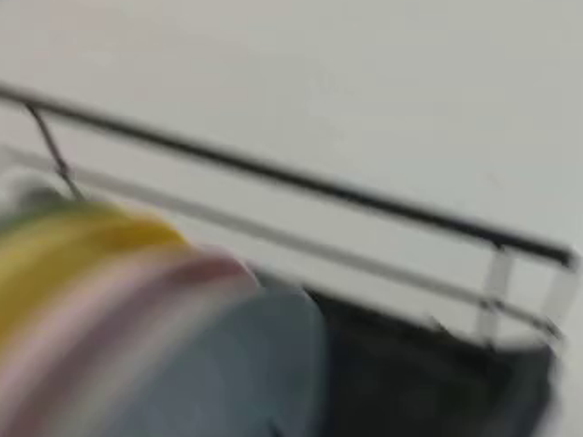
The white table at (409,24) appears at a camera distance of 64.4 centimetres.
Measured in 3D, the distance from the white table at (409,24) to pixel (13,177) is 24.5 centimetres.
By my estimate, pixel (275,45) is 65.3 centimetres from the camera.
